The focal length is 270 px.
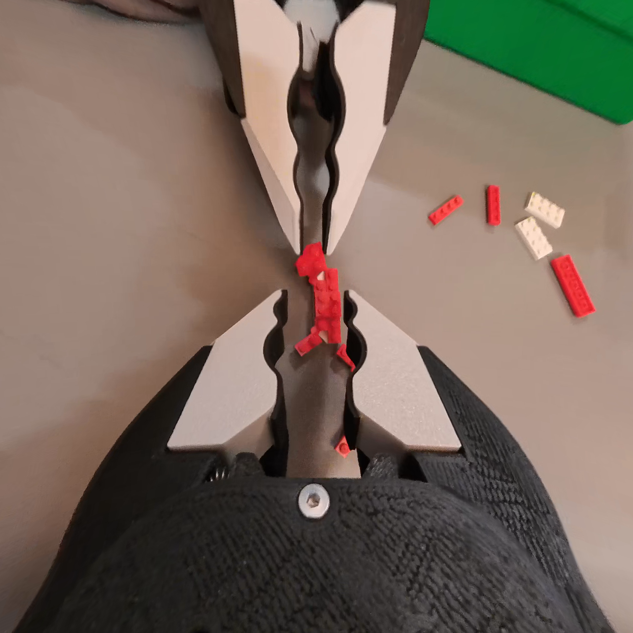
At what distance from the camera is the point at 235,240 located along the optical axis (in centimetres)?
16.9

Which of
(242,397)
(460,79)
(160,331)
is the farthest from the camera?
(460,79)

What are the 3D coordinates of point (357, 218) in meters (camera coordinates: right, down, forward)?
(0.029, -0.069, 0.188)

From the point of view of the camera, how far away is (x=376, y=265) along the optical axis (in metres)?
0.184

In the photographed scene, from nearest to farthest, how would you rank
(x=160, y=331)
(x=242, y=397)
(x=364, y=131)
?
(x=242, y=397) → (x=364, y=131) → (x=160, y=331)

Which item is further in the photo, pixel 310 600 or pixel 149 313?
pixel 149 313

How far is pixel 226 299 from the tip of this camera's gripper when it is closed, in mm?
55

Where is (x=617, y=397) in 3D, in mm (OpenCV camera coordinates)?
(226, 61, 199)

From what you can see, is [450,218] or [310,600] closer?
[310,600]

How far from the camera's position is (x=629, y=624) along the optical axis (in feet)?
0.555

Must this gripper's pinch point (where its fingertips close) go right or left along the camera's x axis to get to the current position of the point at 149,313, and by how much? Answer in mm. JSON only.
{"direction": "left", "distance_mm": 96}

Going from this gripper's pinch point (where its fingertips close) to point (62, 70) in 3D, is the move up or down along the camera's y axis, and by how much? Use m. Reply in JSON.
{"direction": "up", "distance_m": 0.142}

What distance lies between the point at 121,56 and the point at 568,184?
35.8 cm

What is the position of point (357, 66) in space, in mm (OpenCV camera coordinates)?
(17, -106, 113)

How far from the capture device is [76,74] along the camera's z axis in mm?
169

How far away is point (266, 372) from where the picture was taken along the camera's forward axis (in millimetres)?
84

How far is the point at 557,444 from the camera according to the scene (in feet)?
0.603

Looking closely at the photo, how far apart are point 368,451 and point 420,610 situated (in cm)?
3.5

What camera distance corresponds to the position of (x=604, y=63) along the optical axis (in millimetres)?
214

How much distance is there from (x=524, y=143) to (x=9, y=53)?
0.375 metres

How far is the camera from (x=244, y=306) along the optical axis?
0.163 metres

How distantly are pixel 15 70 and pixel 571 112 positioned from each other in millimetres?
432

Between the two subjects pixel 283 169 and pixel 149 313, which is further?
pixel 149 313

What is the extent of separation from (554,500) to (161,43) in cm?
40.9

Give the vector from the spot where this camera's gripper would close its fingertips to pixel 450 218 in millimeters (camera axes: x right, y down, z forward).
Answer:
(103, -61, 49)

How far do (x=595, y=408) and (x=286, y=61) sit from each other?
0.951 feet

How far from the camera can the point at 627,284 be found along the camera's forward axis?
0.222 meters
